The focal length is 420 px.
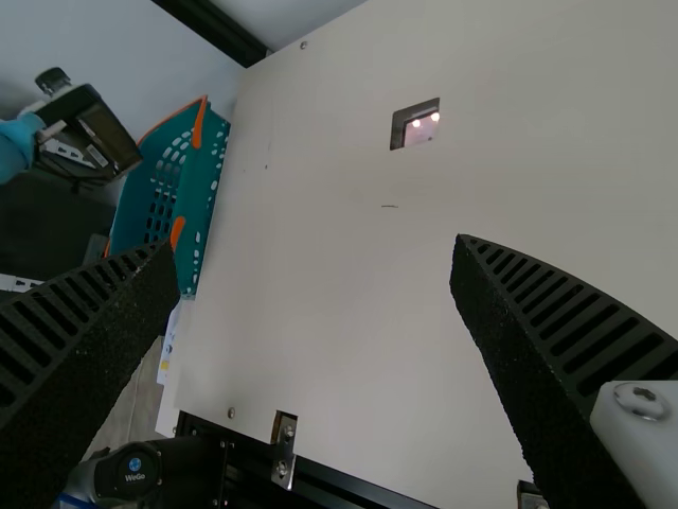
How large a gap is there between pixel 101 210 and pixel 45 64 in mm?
497

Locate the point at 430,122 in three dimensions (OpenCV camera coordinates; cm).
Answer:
(10.0, -14.5, 45.8)

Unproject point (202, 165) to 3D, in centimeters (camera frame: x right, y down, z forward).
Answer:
(-23.7, -15.2, 71.9)

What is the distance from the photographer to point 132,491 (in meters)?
0.451

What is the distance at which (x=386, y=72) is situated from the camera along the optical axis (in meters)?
0.525

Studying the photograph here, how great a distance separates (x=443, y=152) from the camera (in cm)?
43.7

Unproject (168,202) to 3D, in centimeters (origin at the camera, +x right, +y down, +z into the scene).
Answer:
(-37.7, -11.5, 91.6)

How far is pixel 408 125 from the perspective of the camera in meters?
0.478

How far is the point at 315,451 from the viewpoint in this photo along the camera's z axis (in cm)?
45.2

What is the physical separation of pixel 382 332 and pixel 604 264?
0.687 feet

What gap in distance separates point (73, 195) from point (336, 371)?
1198 millimetres

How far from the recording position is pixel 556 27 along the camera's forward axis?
0.387 meters

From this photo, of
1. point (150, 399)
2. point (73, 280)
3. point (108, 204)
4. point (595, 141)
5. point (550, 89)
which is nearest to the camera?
point (73, 280)

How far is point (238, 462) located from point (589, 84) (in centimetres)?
56.6

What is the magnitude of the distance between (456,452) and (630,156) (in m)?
0.278

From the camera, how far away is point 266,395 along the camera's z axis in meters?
0.522

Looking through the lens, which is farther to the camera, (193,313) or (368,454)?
(193,313)

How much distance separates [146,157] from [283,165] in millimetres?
445

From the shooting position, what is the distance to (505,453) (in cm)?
32.8

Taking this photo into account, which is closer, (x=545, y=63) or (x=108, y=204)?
(x=545, y=63)

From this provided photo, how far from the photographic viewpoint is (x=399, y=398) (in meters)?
0.401

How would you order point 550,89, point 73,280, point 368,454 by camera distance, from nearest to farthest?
point 73,280 → point 550,89 → point 368,454

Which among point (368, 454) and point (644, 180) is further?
point (368, 454)
